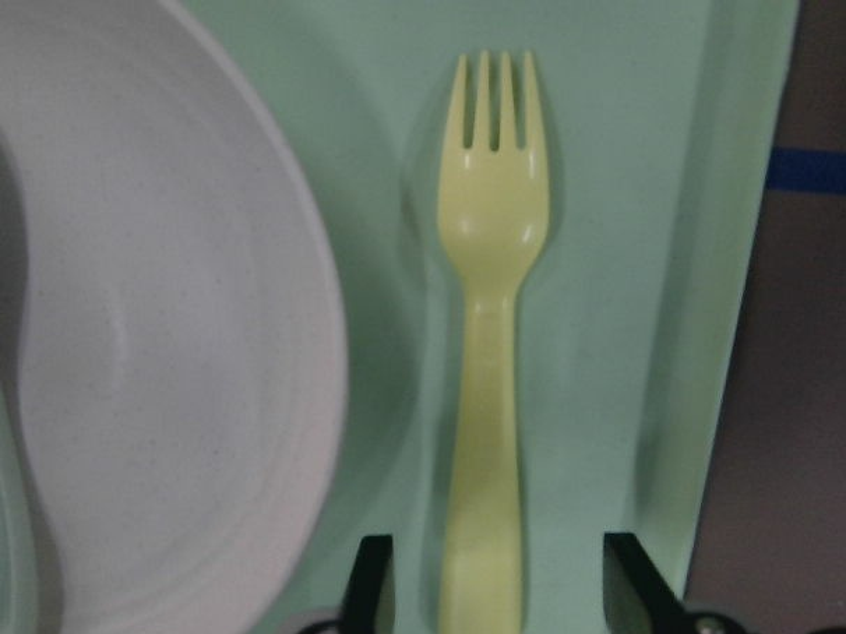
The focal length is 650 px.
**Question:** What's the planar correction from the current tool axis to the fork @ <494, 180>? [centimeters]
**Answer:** 0.1 centimeters to the left and 9.5 centimeters up.

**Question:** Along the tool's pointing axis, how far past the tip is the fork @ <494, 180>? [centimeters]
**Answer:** 0.6 centimeters.

